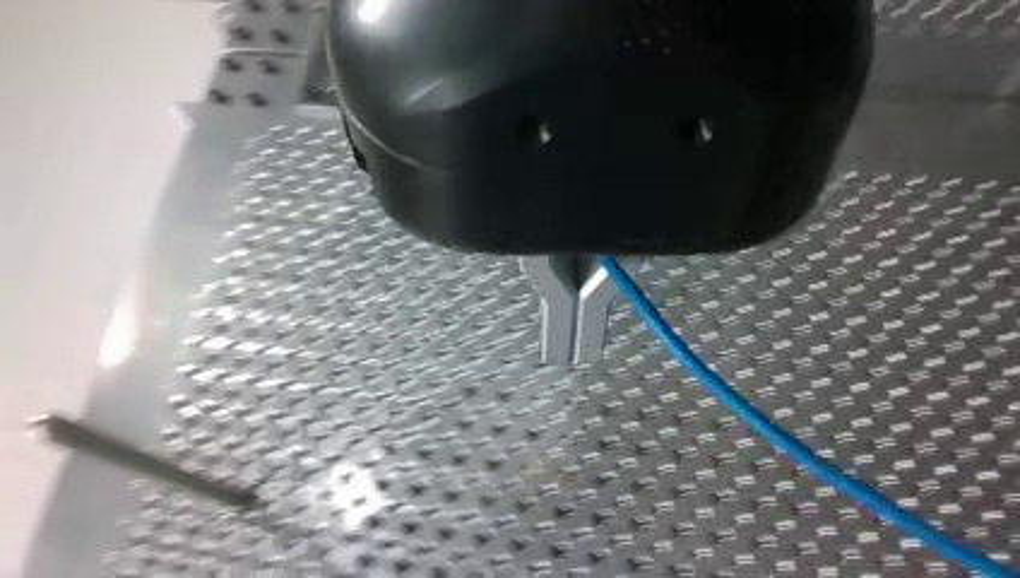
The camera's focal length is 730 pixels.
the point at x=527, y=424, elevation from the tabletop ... 0.000 m
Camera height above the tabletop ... 0.398 m
